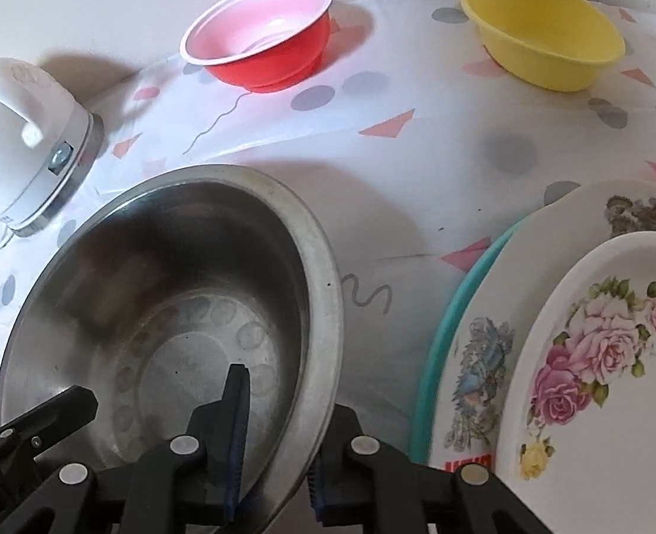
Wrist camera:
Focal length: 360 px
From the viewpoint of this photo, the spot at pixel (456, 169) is 168 mm away.
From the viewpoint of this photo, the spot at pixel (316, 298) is 94 mm away.
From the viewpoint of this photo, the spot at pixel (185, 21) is 261 mm away.
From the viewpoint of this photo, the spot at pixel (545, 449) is 105 mm away.
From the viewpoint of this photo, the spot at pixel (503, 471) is 94 mm away.
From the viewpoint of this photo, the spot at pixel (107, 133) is 273 mm away.
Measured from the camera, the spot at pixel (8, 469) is 81 mm away.
